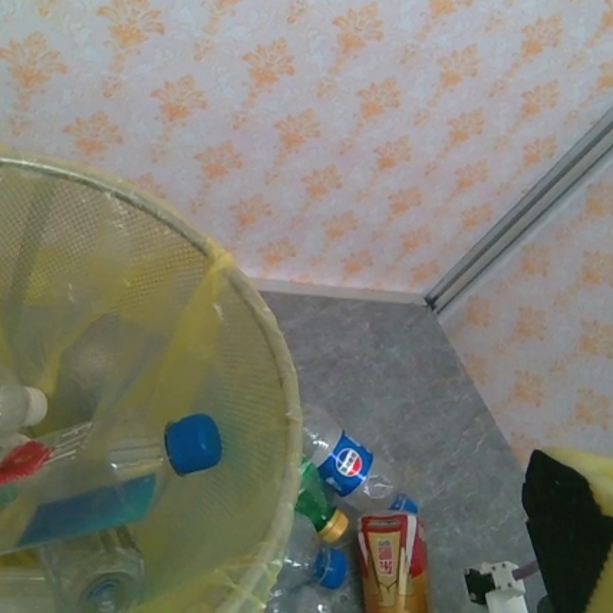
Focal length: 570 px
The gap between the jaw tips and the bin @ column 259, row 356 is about 21 centimeters.
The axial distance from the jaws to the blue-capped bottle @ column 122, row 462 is 17 centimeters.
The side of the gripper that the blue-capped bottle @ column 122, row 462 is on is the left.
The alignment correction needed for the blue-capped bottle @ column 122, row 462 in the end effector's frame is 7 centimeters to the left and 16 centimeters down.
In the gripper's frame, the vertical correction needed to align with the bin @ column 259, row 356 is 10 centimeters down.
